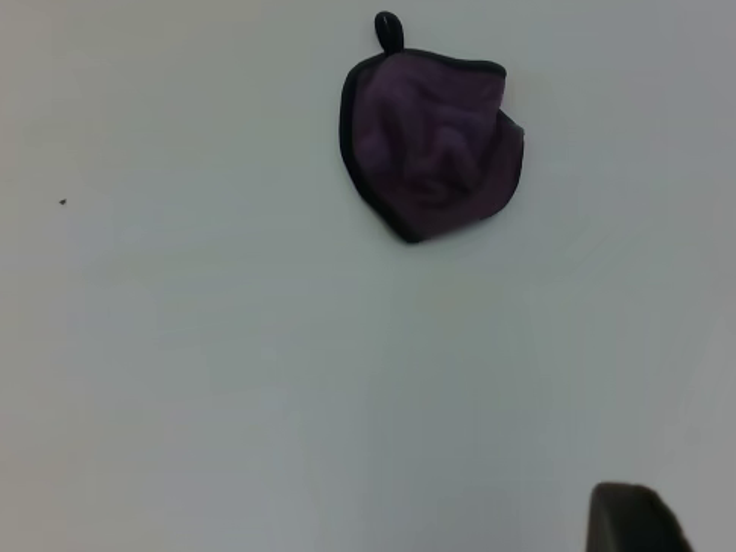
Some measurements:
distance from camera to point (182, 516)?
a. 0.119 metres
b. 0.189 metres
c. 0.478 metres
d. 0.300 metres
Answer:
c
What is the true 3D distance from point (113, 301) to point (524, 486)?
a. 0.525 metres
b. 2.158 metres
c. 1.065 metres
d. 0.259 metres
Answer:
d
Point (337, 217) — depth?
a. 0.316 metres
b. 0.586 metres
Answer:
b
How far from point (718, 46) is point (182, 516)?
a. 0.050 metres
b. 0.108 metres
c. 0.502 metres
d. 0.233 metres
Answer:
c
